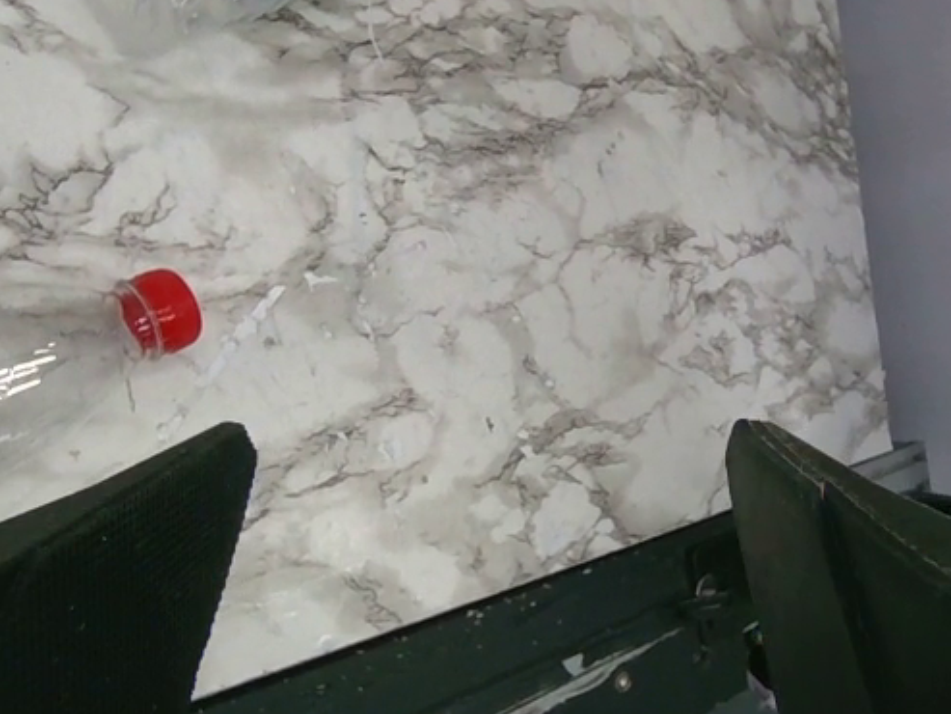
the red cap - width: 2.6 cm
